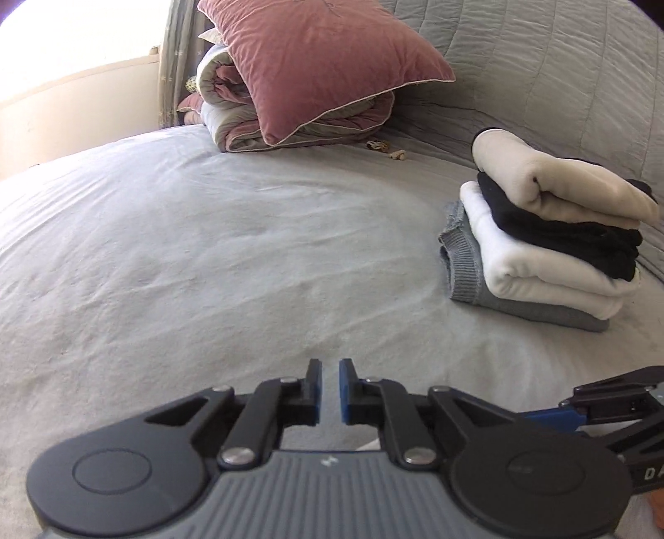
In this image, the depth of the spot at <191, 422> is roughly 70 mm.
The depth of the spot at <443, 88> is 632 mm.
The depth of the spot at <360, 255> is 300 mm.
